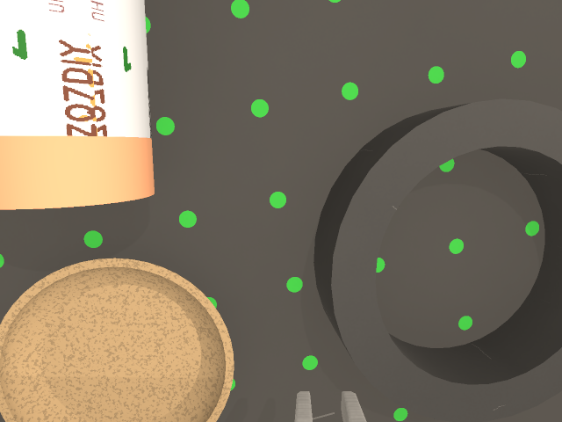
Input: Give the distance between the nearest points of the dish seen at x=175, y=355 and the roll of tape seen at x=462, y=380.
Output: about 1.3 inches
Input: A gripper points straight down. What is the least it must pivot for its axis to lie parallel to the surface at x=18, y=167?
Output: about 89°
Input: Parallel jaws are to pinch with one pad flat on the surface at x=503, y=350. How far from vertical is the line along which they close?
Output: about 90°
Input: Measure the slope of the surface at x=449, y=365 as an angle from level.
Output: about 90°
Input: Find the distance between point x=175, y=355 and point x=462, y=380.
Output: about 3.8 inches
